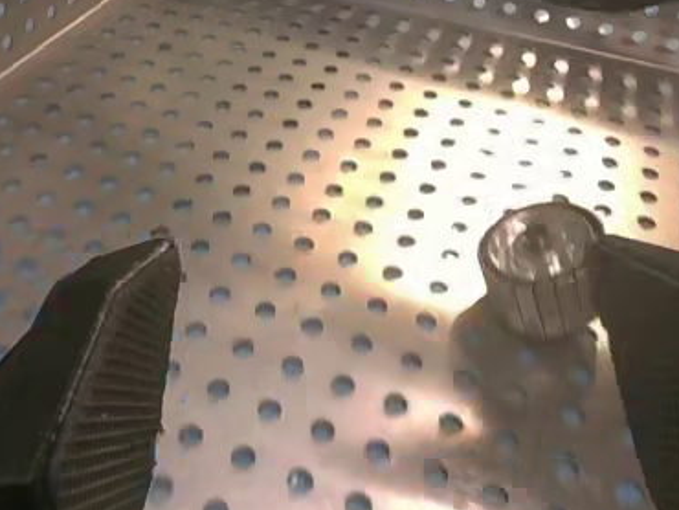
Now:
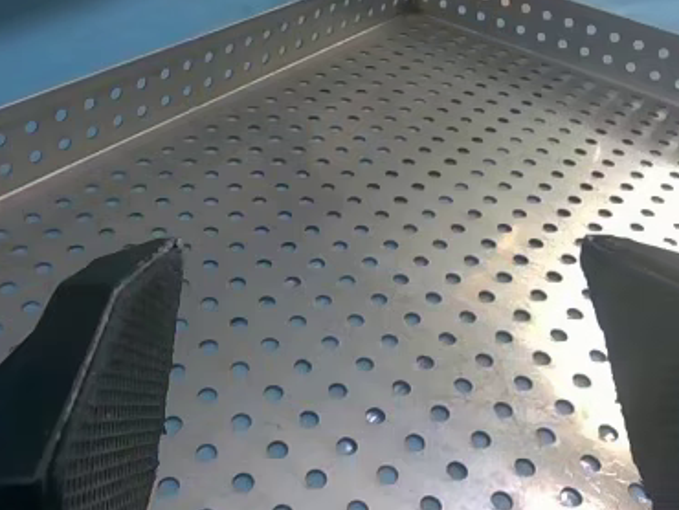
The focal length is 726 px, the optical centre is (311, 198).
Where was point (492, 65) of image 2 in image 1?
[280, 18]
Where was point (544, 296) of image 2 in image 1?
[395, 389]
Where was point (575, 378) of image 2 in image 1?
out of view
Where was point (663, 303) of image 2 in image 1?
on the gripper
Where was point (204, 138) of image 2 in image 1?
out of view
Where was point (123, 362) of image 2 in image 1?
on the gripper
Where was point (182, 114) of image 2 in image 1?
out of view
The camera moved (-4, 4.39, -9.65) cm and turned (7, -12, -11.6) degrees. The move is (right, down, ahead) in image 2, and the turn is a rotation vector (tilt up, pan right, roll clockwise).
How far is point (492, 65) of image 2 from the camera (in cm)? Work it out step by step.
In image 1: (280, 18)
Lens distortion: small
With the camera's turn undone = (280, 18) rotated by (-7, 12, 11.6) degrees = (459, 120)
Parallax in y = 120 - 65 = 55 px
Pixels from centre = 120 - 198 = -78 px
Depth = (focal length · move down - pixels from centre · move ahead) / parallax = (726 · 4.39 - (-78) · (-9.65)) / 55 = (3187.14 - 752.7) / 55 = 2434.44 / 55 = 44.3 cm
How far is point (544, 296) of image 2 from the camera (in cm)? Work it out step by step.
In image 1: (395, 389)
Lens distortion: small
With the camera's turn undone = (395, 389) rotated by (-7, 12, 11.6) degrees = (507, 528)
Parallax in y = 528 - 296 = 232 px
Pixels from centre = 528 - 198 = 330 px
Depth = (focal length · move down - pixels from centre · move ahead) / parallax = (726 · 4.39 - 330 · (-9.65)) / 232 = (3187.14 - (-3184.5)) / 232 = 6371.64 / 232 = 27.5 cm
